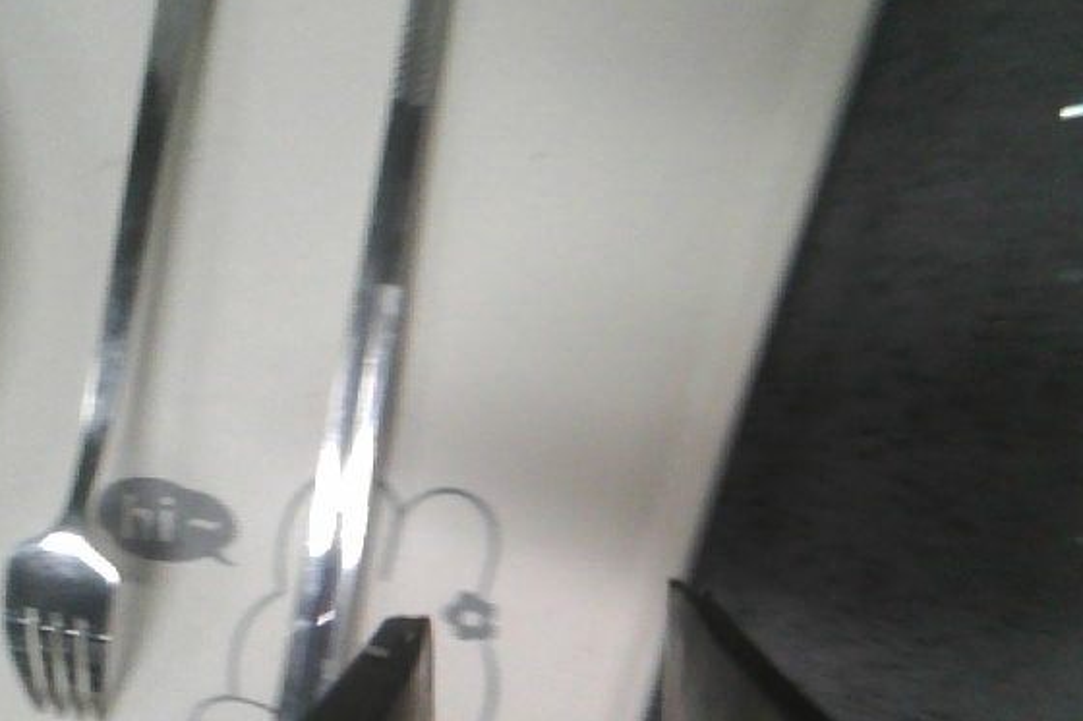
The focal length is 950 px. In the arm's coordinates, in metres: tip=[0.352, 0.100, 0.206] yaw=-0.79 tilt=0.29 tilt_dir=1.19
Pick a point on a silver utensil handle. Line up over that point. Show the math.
Silver utensil handle: at (341, 507)
Where the gripper would land: (604, 529)
Gap right in the image ≈ -0.057 m
Gap up in the image ≈ 0.006 m
Image right, in the arm's axes = (cos(yaw), sin(yaw)) = (cos(-0.79), sin(-0.79)) = (0.704, -0.710)
Image up, in the arm's axes = (-sin(yaw), cos(yaw)) = (0.710, 0.704)
Move = gap right × image right + gap up × image up = -0.057 × (0.704, -0.710) + 0.006 × (0.710, 0.704) = (-0.036, 0.045) m
New position = tip + move = (0.352, 0.100) + (-0.036, 0.045) = (0.316, 0.145) m
Length of the move = √((-0.036)² + 0.045²) = 0.058 m
Lined up before the move (within 0.02 m)? 0.058 ≥ 0.02, so no
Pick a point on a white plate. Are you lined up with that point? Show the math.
White plate: at (633, 126)
Where the gripper would land: (604, 529)
Gap right in the image ≈ 0.008 m
Gap up in the image ≈ 0.083 m
Image right, in the arm's axes = (cos(yaw), sin(yaw)) = (cos(-0.79), sin(-0.79)) = (0.704, -0.710)
Image up, in the arm's axes = (-sin(yaw), cos(yaw)) = (0.710, 0.704)
Move = gap right × image right + gap up × image up = 0.008 × (0.704, -0.710) + 0.083 × (0.710, 0.704) = (0.065, 0.053) m
New position = tip + move = (0.352, 0.100) + (0.065, 0.053) = (0.417, 0.153) m
Length of the move = √(0.065² + 0.053²) = 0.084 m
Lined up (within 0.02 m)? 0.084 ≥ 0.02, so no
